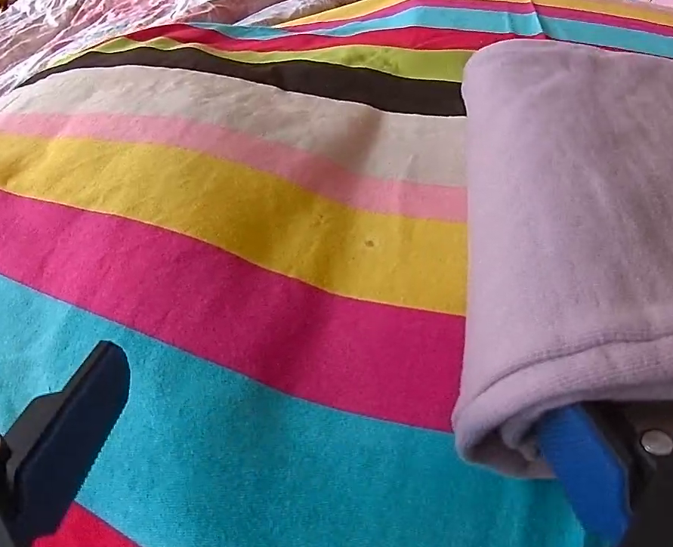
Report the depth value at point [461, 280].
About 0.168 m

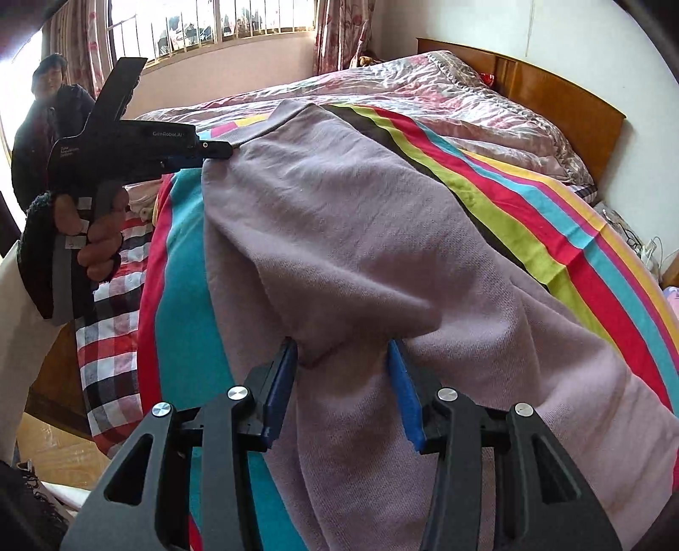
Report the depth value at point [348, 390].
About 0.113 m

